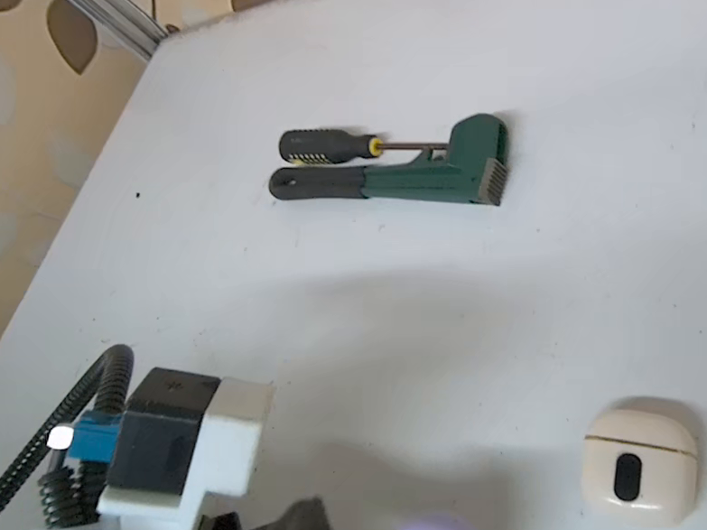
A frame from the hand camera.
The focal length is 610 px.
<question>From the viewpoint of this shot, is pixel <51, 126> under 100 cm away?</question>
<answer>yes</answer>
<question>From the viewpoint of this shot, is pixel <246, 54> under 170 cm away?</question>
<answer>yes</answer>
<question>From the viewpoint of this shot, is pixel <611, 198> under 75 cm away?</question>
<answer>yes</answer>
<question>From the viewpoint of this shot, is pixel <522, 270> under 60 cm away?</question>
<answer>yes</answer>
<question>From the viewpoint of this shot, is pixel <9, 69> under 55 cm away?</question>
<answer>no</answer>
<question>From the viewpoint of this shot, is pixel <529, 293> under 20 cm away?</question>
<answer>no</answer>
